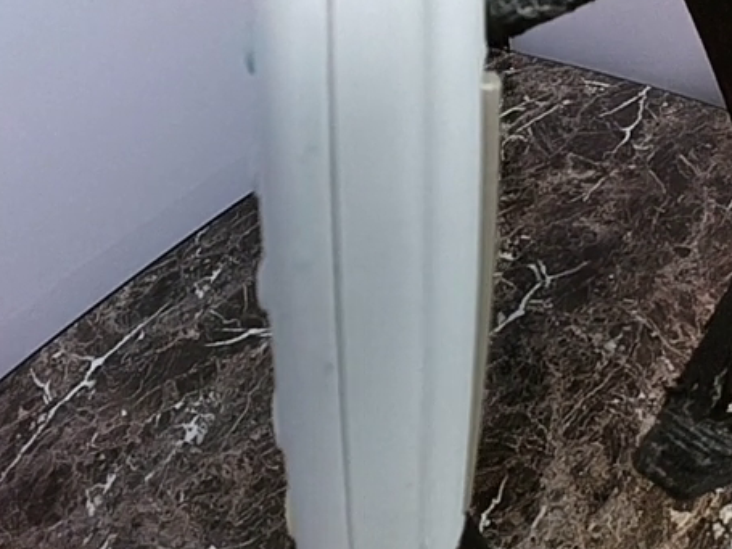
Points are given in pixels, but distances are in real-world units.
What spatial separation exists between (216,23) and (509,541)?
1.964 feet

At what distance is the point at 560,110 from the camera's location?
667 mm

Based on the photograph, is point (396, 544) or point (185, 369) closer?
point (396, 544)

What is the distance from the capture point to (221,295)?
558mm

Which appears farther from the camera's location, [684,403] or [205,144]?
[205,144]

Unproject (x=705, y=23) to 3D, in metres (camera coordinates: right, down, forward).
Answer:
(0.077, -0.056, 0.099)

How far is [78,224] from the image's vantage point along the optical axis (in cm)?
57.6

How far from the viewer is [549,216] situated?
0.532 m

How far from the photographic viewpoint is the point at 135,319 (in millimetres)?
561

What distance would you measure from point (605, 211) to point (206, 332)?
1.363 feet

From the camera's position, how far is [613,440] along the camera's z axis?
35.5 cm

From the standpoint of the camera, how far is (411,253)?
43 millimetres

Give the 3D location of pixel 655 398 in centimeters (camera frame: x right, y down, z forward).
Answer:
(21.5, 9.5, 36.7)

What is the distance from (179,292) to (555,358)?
39.0 centimetres

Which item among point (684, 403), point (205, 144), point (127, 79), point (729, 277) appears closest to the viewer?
point (684, 403)

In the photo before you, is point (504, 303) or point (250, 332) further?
point (250, 332)

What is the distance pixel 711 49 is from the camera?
10.2cm

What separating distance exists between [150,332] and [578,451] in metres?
0.422

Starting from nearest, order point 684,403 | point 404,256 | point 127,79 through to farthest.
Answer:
point 404,256
point 684,403
point 127,79

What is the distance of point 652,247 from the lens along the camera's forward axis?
0.471 m

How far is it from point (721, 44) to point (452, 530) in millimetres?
114

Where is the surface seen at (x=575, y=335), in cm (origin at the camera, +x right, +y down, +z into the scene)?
(17.0, 5.1, 42.6)

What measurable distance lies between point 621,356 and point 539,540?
161 mm
